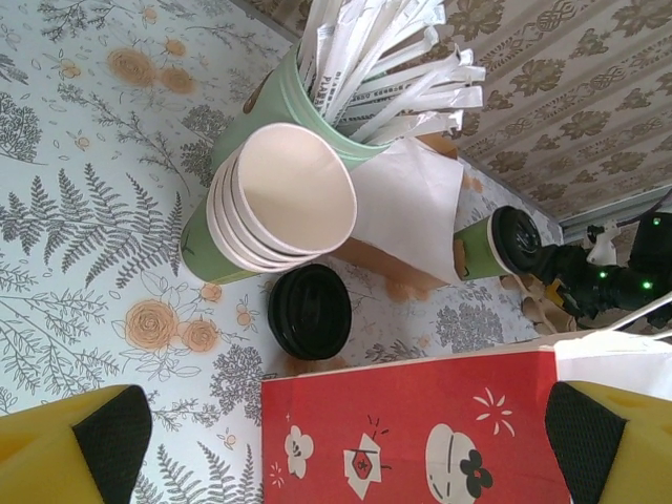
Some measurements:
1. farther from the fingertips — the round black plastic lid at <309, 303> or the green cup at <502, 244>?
the green cup
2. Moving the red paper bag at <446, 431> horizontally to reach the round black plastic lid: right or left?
left
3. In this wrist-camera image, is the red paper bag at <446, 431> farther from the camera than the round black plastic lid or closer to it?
closer
